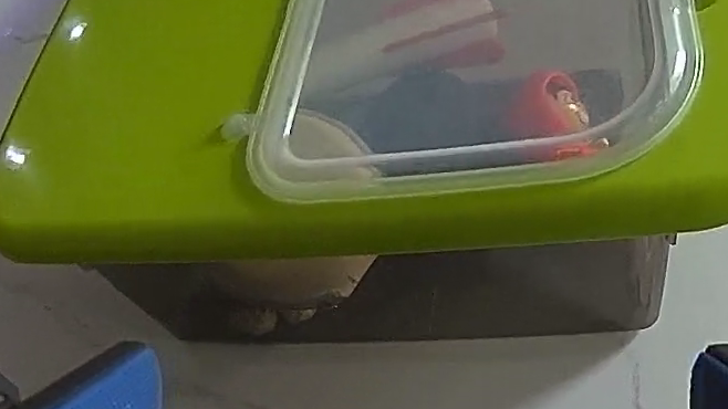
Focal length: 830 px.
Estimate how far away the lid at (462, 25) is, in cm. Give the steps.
Physical size ≈ 18.4 cm
Edge pixels: (278, 43), (693, 4)
Size in pixels = √((693 − 278)² + (43 − 4)²) = 417 px
Distance = focal length × physical size / size in pixels = 830 × 18.4 / 417 = 36.6 cm
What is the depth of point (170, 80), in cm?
38.1
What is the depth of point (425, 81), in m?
0.337
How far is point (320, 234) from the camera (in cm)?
31.1
